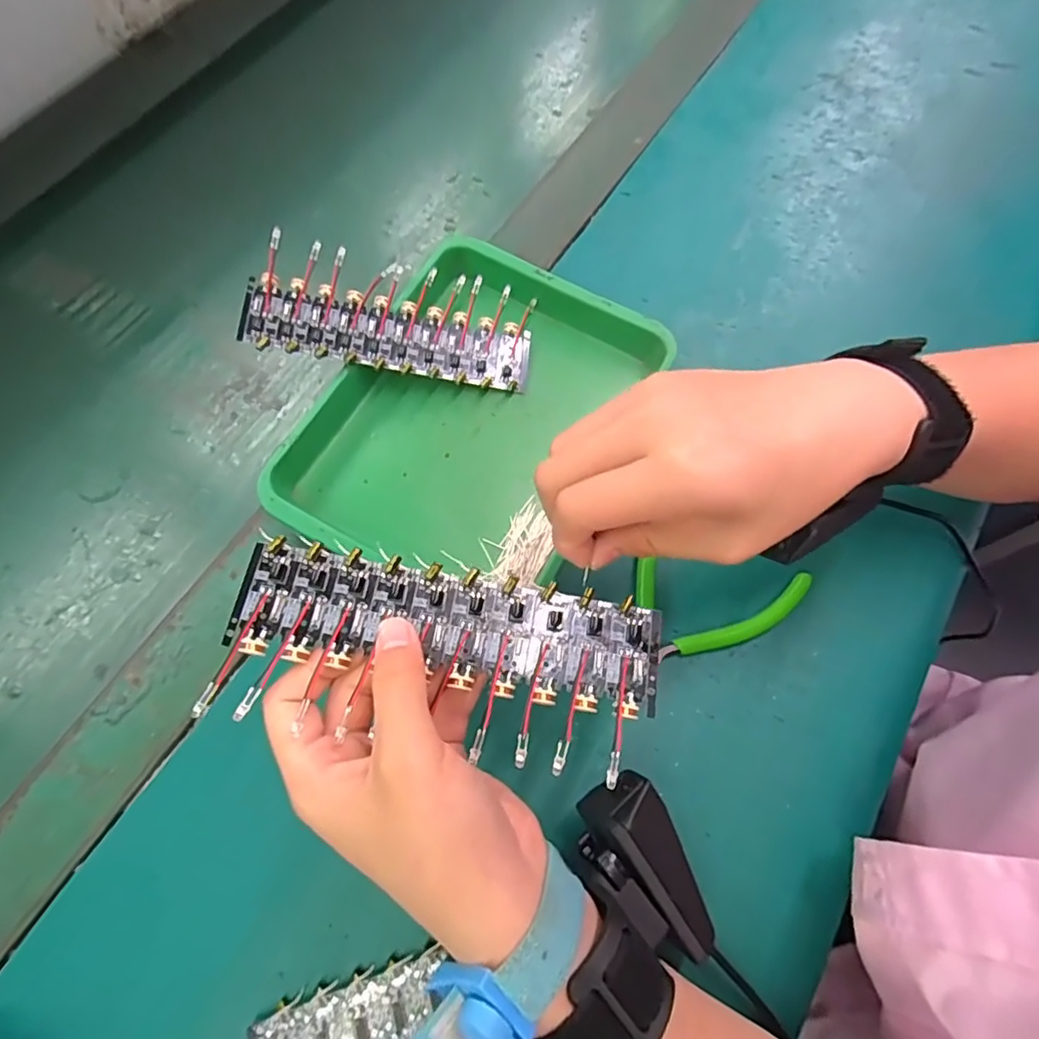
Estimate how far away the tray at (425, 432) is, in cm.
34.7
